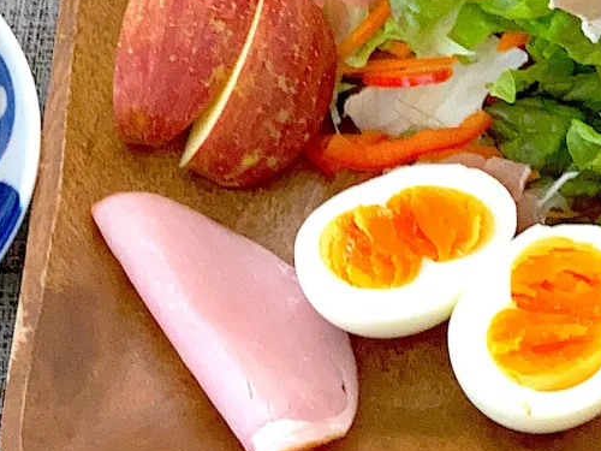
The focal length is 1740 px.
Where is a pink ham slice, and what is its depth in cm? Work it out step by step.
Location: (236, 326)
Opposite edges: (123, 194), (334, 439)
Apparent size = √((334 − 123)² + (439 − 194)²) = 323 px
True size ≈ 7.9 cm
Distance = focal length × true size / apparent size = 1740 × 7.9 / 323 = 42.6 cm
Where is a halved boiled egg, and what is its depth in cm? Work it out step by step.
Location: (402, 248)
Opposite edges: (305, 294), (507, 193)
Apparent size = √((507 − 305)² + (294 − 193)²) = 226 px
True size ≈ 5.6 cm
Distance = focal length × true size / apparent size = 1740 × 5.6 / 226 = 43.1 cm
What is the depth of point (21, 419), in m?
0.41
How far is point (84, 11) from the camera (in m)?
0.49
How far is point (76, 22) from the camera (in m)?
0.49
